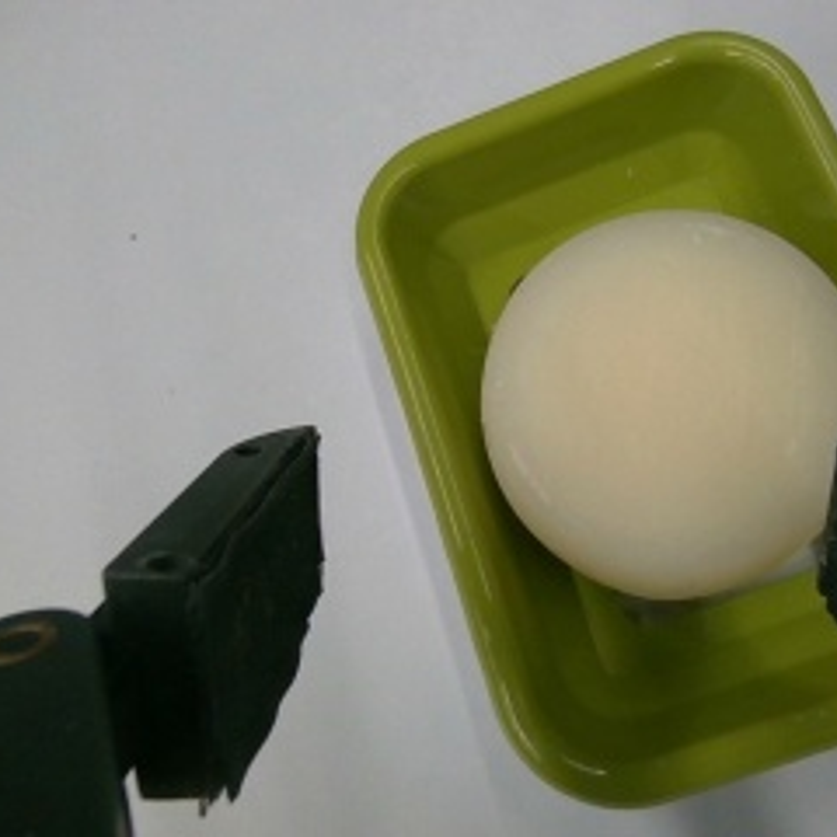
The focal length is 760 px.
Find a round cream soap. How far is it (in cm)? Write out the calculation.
Location: (681, 385)
Opposite edges: (591, 578), (749, 224)
Size in pixels = √((749 - 591)² + (578 - 224)²) = 388 px
True size ≈ 6.4 cm
Depth = focal length · true size / size in pixels = 760 · 6.4 / 388 = 12.5 cm
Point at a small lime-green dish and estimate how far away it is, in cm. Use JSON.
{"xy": [653, 702], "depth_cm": 13.8}
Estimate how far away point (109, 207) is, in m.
0.206
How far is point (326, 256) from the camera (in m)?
0.191
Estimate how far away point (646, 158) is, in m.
0.163
